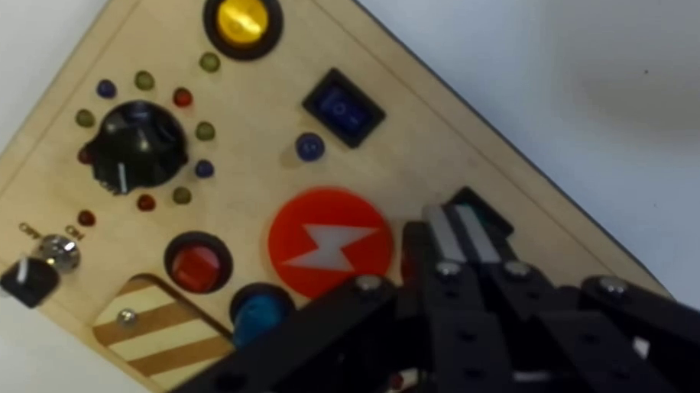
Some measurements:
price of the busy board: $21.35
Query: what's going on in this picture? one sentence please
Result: a black robot gripper is over a wooden panel fitted with colorful buttons, switches, small lights and a black dial, all on a white surface.
Query: Range to the spot at pixel column 90, row 72, in cm? Digits only.
Result: 16.3
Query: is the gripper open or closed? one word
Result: closed
Query: how far the board at column 251, row 114 from the spot at pixel column 626, row 69
In cm, please. Digits only.
Result: 12.0
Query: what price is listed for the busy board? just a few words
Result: $21.35
